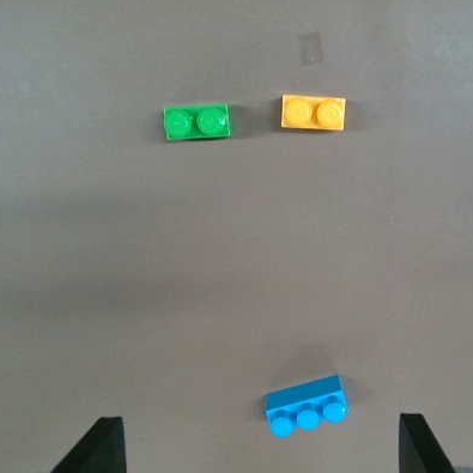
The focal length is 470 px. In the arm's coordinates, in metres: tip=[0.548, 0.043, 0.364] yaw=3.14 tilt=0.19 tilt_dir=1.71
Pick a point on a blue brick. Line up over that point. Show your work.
Blue brick: at (302, 405)
Going straight down, the gripper lands at: (274, 213)
Error right in the image ≈ 0.025 m
Error up in the image ≈ -0.220 m
Image right, in the arm's axes = (cos(yaw), sin(yaw)) = (cos(3.14), sin(3.14)) = (-1.000, 0.002)
Image up, in the arm's axes = (-sin(yaw), cos(yaw)) = (-0.002, -1.000)
Move = error right × image right + error up × image up = 0.025 × (-1.000, 0.002) + (-0.220) × (-0.002, -1.000) = (-0.025, 0.220) m
Goal = tip + move = (0.548, 0.043) + (-0.025, 0.220) = (0.523, 0.263) m
Distance to move = √((-0.025)² + 0.220²) = 0.221 m
Already lined up (within 0.02 m)? 0.221 ≥ 0.02, so no
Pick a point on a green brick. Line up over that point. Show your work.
Green brick: at (187, 122)
Going straight down, the gripper lands at: (274, 213)
Error right in the image ≈ -0.079 m
Error up in the image ≈ 0.101 m
Image right, in the arm's axes = (cos(yaw), sin(yaw)) = (cos(3.14), sin(3.14)) = (-1.000, 0.002)
Image up, in the arm's axes = (-sin(yaw), cos(yaw)) = (-0.002, -1.000)
Move = error right × image right + error up × image up = -0.079 × (-1.000, 0.002) + 0.101 × (-0.002, -1.000) = (0.079, -0.101) m
Goal = tip + move = (0.548, 0.043) + (0.079, -0.101) = (0.627, -0.058) m
Distance to move = √(0.079² + (-0.101)²) = 0.128 m
Already lined up (within 0.02 m)? 0.128 ≥ 0.02, so no
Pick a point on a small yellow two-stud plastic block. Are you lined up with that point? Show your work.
Small yellow two-stud plastic block: at (304, 111)
Going straight down, the gripper lands at: (274, 213)
Error right in the image ≈ 0.033 m
Error up in the image ≈ 0.108 m
Image right, in the arm's axes = (cos(yaw), sin(yaw)) = (cos(3.14), sin(3.14)) = (-1.000, 0.002)
Image up, in the arm's axes = (-sin(yaw), cos(yaw)) = (-0.002, -1.000)
Move = error right × image right + error up × image up = 0.033 × (-1.000, 0.002) + 0.108 × (-0.002, -1.000) = (-0.033, -0.108) m
Goal = tip + move = (0.548, 0.043) + (-0.033, -0.108) = (0.515, -0.065) m
Distance to move = √((-0.033)² + (-0.108)²) = 0.113 m
Lined up (within 0.02 m)? 0.113 ≥ 0.02, so no
